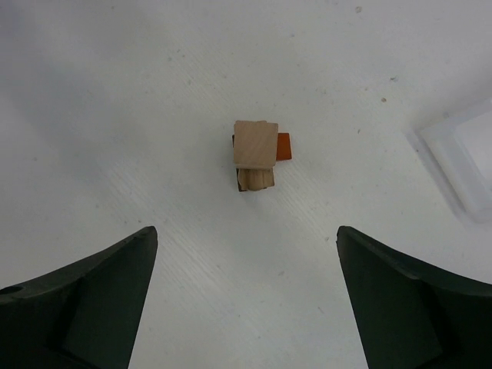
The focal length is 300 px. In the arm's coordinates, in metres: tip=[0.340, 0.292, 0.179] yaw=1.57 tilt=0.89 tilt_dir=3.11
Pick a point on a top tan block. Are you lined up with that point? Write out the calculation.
Top tan block: at (255, 137)
Where the gripper would land if lowered straight down: (244, 207)
Error right in the picture ≈ 0.006 m
Error up in the picture ≈ 0.054 m
Picture right, in the arm's axes = (cos(yaw), sin(yaw)) = (cos(1.57), sin(1.57)) = (0.001, 1.000)
Picture up, in the arm's axes = (-sin(yaw), cos(yaw)) = (-1.000, 0.001)
Move = error right × picture right + error up × picture up = 0.006 × (0.001, 1.000) + 0.054 × (-1.000, 0.001) = (-0.054, 0.006) m
Target = tip + move = (0.340, 0.292) + (-0.054, 0.006) = (0.286, 0.298) m
Length of the move = √((-0.054)² + 0.006²) = 0.054 m
Lined up (within 0.02 m)? 0.054 ≥ 0.02, so no
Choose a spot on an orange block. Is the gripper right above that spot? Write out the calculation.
Orange block: at (284, 154)
Where the gripper would land if lowered straight down: (244, 207)
Error right in the picture ≈ 0.044 m
Error up in the picture ≈ 0.059 m
Picture right, in the arm's axes = (cos(yaw), sin(yaw)) = (cos(1.57), sin(1.57)) = (0.001, 1.000)
Picture up, in the arm's axes = (-sin(yaw), cos(yaw)) = (-1.000, 0.001)
Move = error right × picture right + error up × picture up = 0.044 × (0.001, 1.000) + 0.059 × (-1.000, 0.001) = (-0.059, 0.044) m
Target = tip + move = (0.340, 0.292) + (-0.059, 0.044) = (0.281, 0.336) m
Length of the move = √((-0.059)² + 0.044²) = 0.074 m
Lined up (within 0.02 m)? 0.074 ≥ 0.02, so no
